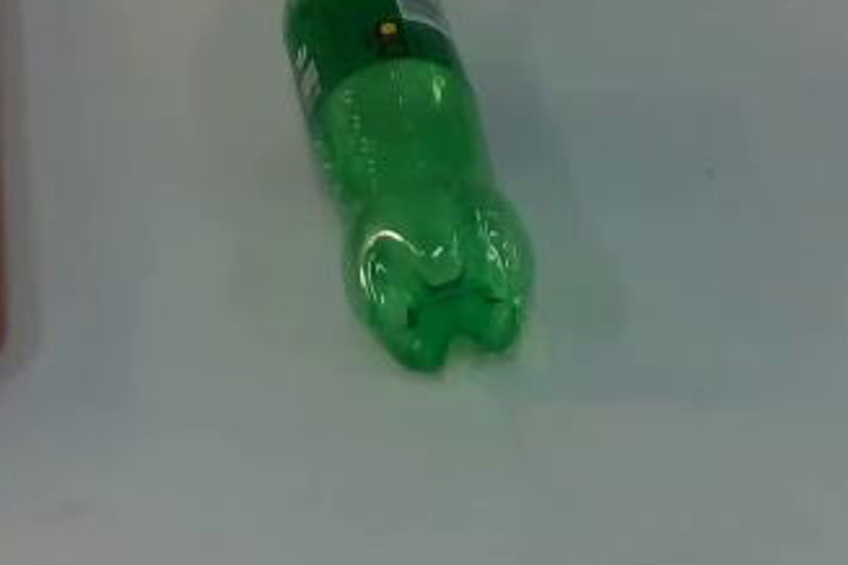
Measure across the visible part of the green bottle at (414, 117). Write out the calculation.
Real span ≈ 5.7 cm
Edges: (315, 145), (475, 101)
Span in pixels = √((475 − 315)² + (145 − 101)²) = 166 px
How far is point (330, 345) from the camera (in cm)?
53.0
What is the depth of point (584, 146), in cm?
59.1
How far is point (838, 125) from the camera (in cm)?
59.1
